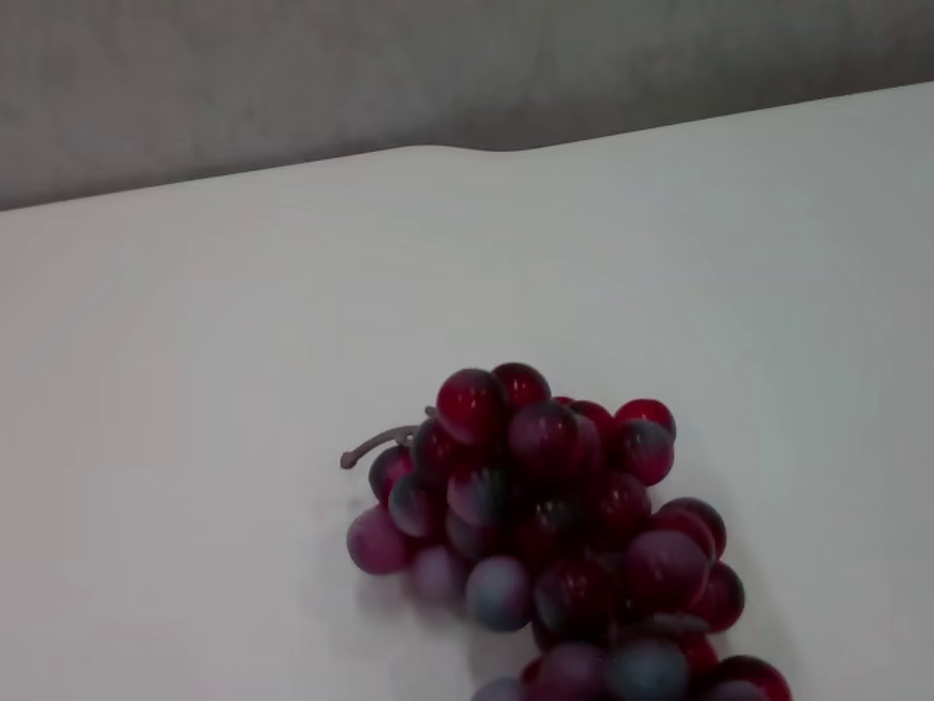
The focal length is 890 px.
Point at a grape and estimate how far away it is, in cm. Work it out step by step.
Position in the image: (562, 548)
Edge pixels: (348, 531), (726, 531)
Size in pixels = 726 - 348 = 378 px
Real size ≈ 10.6 cm
Distance from the camera = focal length · real size / size in pixels = 890 · 10.6 / 378 = 25.0 cm
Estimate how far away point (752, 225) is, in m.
0.389
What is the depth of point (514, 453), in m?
0.228
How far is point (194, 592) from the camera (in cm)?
27.6
